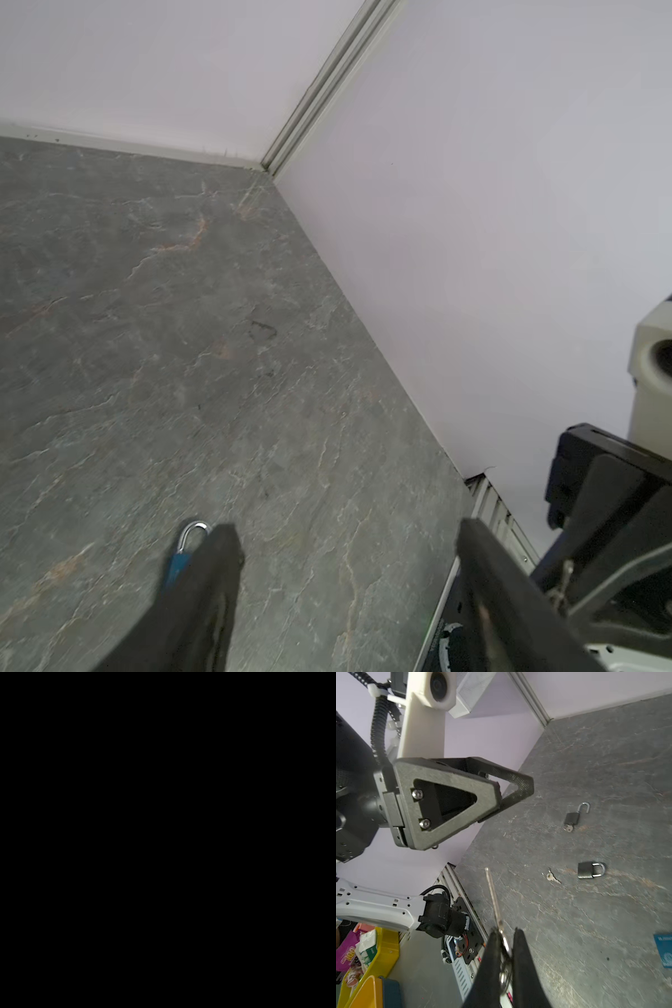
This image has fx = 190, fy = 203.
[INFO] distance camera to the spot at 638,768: 40.6 cm
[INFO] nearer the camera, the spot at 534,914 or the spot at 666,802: the spot at 666,802
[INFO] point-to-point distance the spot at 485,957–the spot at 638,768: 48.6 cm
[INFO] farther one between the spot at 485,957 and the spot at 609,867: the spot at 609,867
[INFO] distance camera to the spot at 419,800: 14.2 cm
